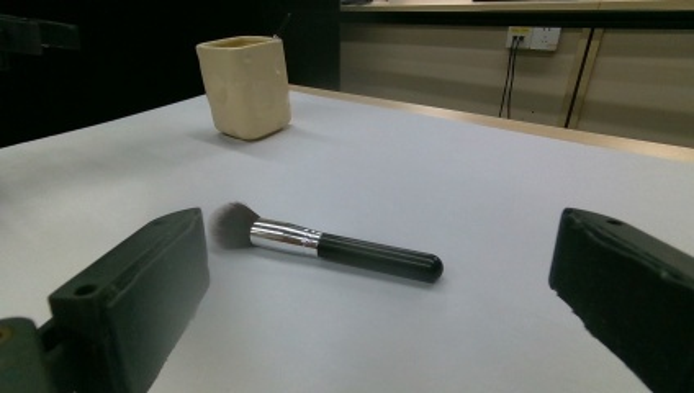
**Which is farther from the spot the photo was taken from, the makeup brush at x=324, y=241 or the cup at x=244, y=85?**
cup

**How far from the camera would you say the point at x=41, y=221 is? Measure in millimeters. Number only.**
303

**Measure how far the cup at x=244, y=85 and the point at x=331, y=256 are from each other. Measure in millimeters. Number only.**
253

